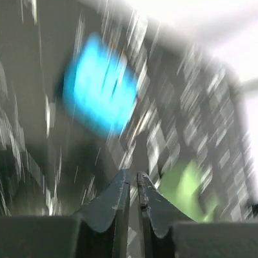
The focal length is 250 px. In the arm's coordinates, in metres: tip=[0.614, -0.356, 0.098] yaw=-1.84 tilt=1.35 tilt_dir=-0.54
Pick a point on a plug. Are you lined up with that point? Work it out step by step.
Plug: at (98, 93)
Where the gripper would land if lowered vertically: (65, 192)
Gap right in the image ~ 0.009 m
Gap up in the image ~ 0.082 m
Image right, in the arm's axes = (cos(yaw), sin(yaw)) = (cos(-1.84), sin(-1.84)) = (-0.266, -0.964)
Image up, in the arm's axes = (-sin(yaw), cos(yaw)) = (0.964, -0.266)
Move = gap right * image right + gap up * image up = 0.009 * (-0.266, -0.964) + 0.082 * (0.964, -0.266) = (0.077, -0.030) m
New position = tip + move = (0.614, -0.356) + (0.077, -0.030) = (0.691, -0.386) m
Length of the move = sqrt(0.077**2 + (-0.030)**2) = 0.083 m
Lined up (within 0.02 m)? 0.083 >= 0.02, so no
